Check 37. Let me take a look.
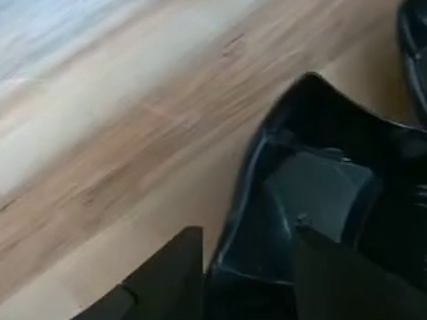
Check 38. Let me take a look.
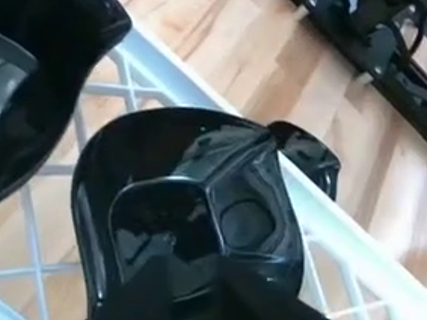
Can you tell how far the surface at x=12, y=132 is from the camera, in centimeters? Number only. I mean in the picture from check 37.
14.7
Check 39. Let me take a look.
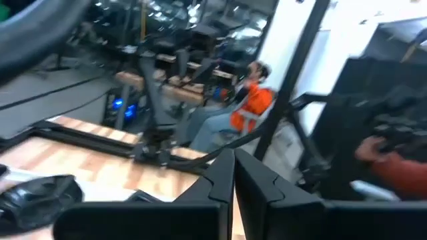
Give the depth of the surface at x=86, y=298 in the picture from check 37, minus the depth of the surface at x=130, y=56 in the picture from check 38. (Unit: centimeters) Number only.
-5.3
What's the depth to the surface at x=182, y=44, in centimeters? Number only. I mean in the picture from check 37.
15.5
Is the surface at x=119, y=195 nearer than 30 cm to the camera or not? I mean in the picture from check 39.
no
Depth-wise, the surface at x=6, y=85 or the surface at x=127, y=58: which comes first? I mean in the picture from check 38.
surface at x=6, y=85
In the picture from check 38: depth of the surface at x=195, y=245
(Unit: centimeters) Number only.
15.8
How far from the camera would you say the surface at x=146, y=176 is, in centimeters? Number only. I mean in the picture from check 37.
16.0
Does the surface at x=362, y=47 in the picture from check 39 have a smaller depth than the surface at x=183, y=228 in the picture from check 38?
no
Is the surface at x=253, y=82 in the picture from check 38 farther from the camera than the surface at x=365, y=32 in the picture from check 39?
no
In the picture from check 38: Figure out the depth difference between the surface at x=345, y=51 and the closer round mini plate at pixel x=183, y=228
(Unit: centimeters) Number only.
43.1
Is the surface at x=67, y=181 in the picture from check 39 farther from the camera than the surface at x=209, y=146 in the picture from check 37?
yes
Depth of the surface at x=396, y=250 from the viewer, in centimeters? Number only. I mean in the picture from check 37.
15.0
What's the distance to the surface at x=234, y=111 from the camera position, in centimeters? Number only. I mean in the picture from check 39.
229.9
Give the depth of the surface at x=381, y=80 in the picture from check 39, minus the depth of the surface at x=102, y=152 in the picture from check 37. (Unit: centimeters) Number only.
201.1
